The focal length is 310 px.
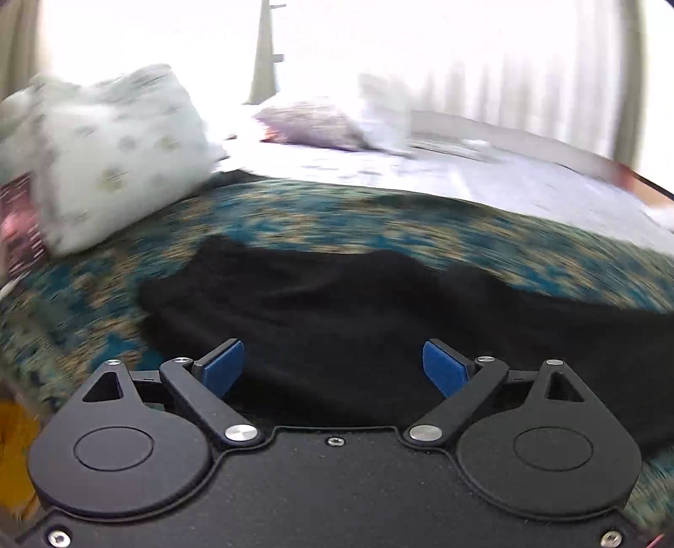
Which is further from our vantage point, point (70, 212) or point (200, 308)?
point (70, 212)

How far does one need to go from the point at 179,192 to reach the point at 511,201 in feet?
2.524

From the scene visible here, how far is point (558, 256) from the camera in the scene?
0.451 meters

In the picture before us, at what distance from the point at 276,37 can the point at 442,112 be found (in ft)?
3.399

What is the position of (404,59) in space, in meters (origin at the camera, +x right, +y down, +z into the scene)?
(0.370, -1.113, 1.406)

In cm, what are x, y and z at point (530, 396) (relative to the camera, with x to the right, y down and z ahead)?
(5.3, 3.5, 6.8)

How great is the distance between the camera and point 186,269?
31.7 cm

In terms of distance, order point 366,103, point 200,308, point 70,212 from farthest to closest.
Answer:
point 366,103
point 70,212
point 200,308

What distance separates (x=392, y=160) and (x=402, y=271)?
0.714 meters

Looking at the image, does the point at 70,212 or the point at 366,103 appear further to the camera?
the point at 366,103

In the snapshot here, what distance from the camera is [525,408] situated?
0.062 meters

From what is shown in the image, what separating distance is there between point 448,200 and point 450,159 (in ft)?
1.932

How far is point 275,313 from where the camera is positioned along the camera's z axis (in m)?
0.280

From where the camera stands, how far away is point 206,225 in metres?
0.479

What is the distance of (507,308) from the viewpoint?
29.6 cm

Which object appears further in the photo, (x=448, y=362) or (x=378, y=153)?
(x=378, y=153)

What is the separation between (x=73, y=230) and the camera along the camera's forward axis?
0.315 metres

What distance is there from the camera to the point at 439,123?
4.994ft

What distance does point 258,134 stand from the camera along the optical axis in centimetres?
122.9

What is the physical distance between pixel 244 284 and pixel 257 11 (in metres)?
1.714

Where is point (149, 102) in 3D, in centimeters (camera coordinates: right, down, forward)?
(-38.0, -33.6, 50.0)

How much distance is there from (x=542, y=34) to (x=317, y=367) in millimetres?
1991

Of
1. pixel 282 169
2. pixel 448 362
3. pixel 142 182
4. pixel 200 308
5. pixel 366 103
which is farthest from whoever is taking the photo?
pixel 366 103
